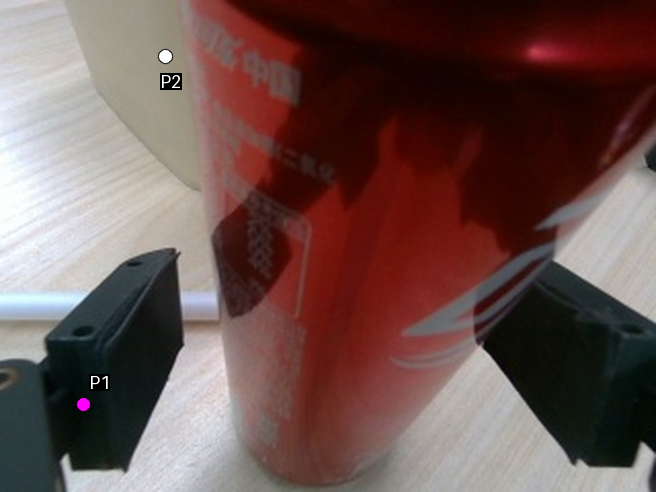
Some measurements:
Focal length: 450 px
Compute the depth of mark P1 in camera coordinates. 6.4 centimetres
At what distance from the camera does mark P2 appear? 16.2 centimetres
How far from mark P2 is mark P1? 13.8 centimetres
